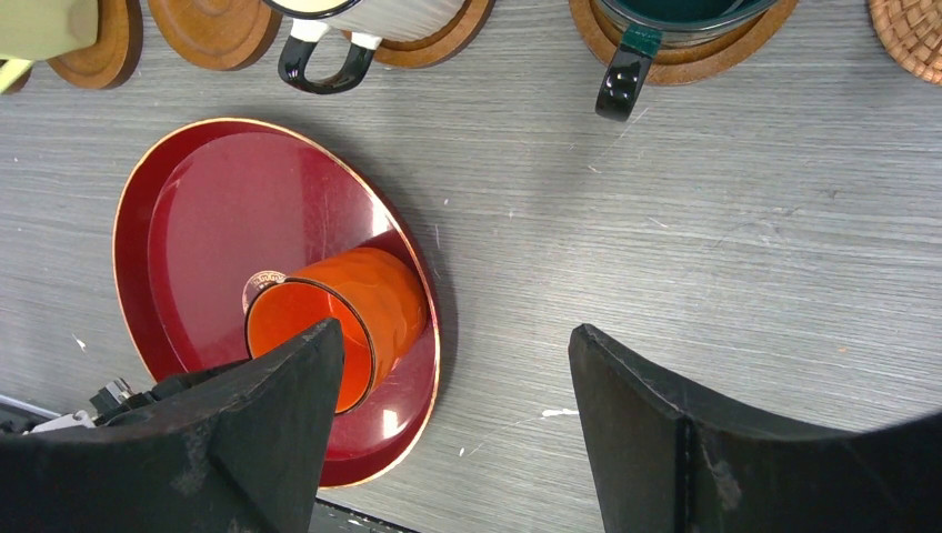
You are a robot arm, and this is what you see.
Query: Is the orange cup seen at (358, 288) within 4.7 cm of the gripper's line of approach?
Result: no
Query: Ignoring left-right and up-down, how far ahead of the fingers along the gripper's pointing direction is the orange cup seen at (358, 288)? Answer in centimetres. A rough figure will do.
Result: The remaining forward travel before the fingers are even with the orange cup seen at (358, 288) is 9 cm.
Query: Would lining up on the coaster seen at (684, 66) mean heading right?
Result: yes
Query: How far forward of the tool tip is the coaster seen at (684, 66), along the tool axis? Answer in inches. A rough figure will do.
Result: Moving straight along its axis, the tool tip reaches the level of the coaster seen at (684, 66) after 6 in.
